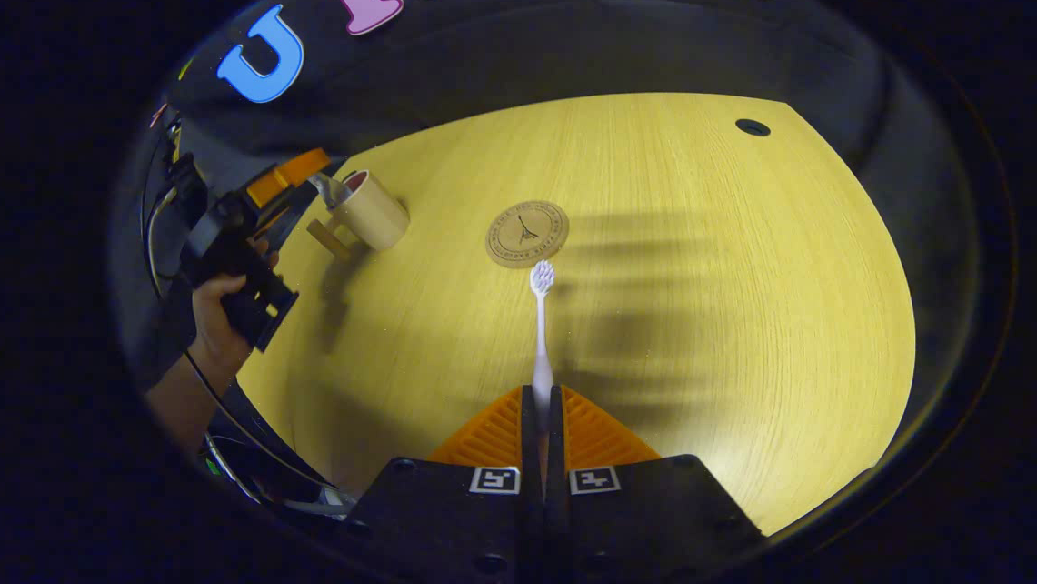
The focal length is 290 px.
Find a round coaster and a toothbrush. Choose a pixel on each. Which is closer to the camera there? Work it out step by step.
Round coaster: pixel (526, 235), depth ≈ 30.9 cm
Toothbrush: pixel (543, 271), depth ≈ 19.7 cm
Depths: 19.7 < 30.9
Closer to the camera: toothbrush
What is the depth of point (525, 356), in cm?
23.4
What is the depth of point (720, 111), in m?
0.347
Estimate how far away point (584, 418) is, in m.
0.108
